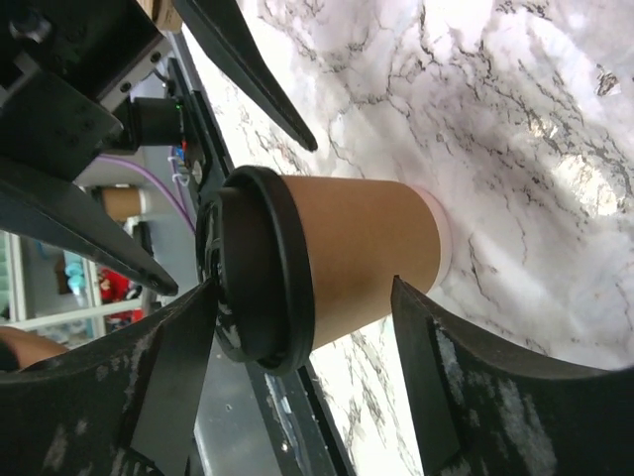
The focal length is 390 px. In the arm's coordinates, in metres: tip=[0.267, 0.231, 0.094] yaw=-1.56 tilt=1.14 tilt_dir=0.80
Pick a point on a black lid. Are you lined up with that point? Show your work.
Black lid: pixel (252, 252)
Where the gripper would land if it went straight down: (428, 265)
Error right in the picture ≈ 0.005 m (as if seen from straight overhead; perspective puts the point's pixel left of the landing spot)
Error up in the picture ≈ 0.019 m
Picture right, in the arm's axes = (cos(yaw), sin(yaw)) = (cos(-1.56), sin(-1.56)) = (0.011, -1.000)
Picture up, in the arm's axes = (-sin(yaw), cos(yaw)) = (1.000, 0.011)
Move = error right * picture right + error up * picture up = 0.005 * (0.011, -1.000) + 0.019 * (1.000, 0.011) = (0.019, -0.005) m
Goal = tip + move = (0.267, 0.231) + (0.019, -0.005) = (0.286, 0.226) m
Distance to move = sqrt(0.019^2 + (-0.005)^2) = 0.01965 m
Lined up (within 0.02 m)? 0.01965 < 0.02, so yes
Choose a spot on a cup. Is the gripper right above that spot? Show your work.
Cup: pixel (302, 253)
Where the gripper would land if it went straight down: (428, 265)
Error right in the picture ≈ 0.012 m (as if seen from straight overhead; perspective puts the point's pixel left of the landing spot)
Error up in the picture ≈ 0.018 m
Picture right, in the arm's axes = (cos(yaw), sin(yaw)) = (cos(-1.56), sin(-1.56)) = (0.011, -1.000)
Picture up, in the arm's axes = (-sin(yaw), cos(yaw)) = (1.000, 0.011)
Move = error right * picture right + error up * picture up = 0.012 * (0.011, -1.000) + 0.018 * (1.000, 0.011) = (0.018, -0.012) m
Goal = tip + move = (0.267, 0.231) + (0.018, -0.012) = (0.285, 0.219) m
Distance to move = sqrt(0.018^2 + (-0.012)^2) = 0.022 m
Lined up (within 0.02 m)? 0.022 >= 0.02, so no
